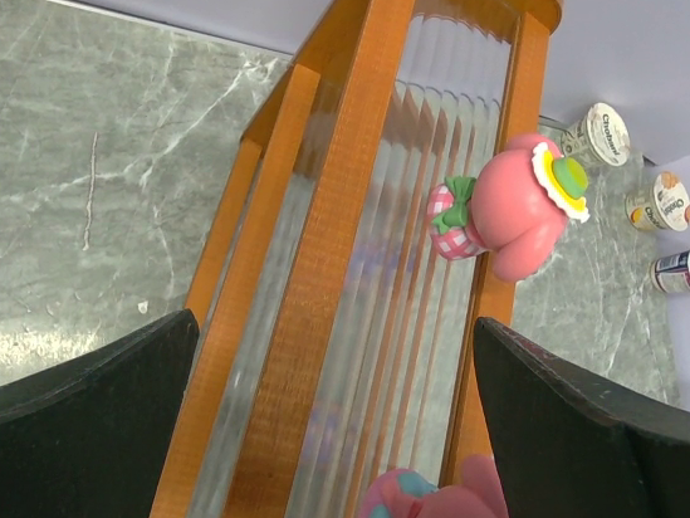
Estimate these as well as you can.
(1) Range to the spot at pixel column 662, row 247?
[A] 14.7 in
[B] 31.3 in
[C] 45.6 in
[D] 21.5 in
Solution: [B] 31.3 in
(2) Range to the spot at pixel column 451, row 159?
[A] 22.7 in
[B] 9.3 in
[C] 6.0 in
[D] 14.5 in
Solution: [B] 9.3 in
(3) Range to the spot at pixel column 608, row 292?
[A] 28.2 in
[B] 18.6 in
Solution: [A] 28.2 in
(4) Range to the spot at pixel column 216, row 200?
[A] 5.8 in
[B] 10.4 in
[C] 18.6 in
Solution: [C] 18.6 in
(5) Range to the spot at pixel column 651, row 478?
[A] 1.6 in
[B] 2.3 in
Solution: [B] 2.3 in
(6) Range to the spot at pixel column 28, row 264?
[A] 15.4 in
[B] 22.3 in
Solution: [A] 15.4 in
